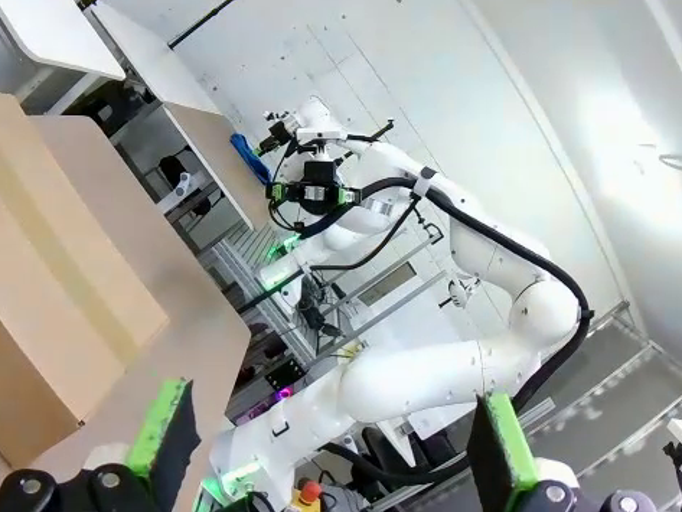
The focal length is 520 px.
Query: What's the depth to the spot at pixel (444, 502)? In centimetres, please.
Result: 286.0
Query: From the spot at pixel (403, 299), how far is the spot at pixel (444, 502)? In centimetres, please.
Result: 163.6
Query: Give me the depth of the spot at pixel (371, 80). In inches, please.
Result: 121.0
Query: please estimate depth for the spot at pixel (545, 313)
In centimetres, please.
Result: 73.3
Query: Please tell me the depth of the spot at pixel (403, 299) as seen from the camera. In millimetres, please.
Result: 1957
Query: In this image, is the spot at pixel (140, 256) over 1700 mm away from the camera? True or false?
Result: False
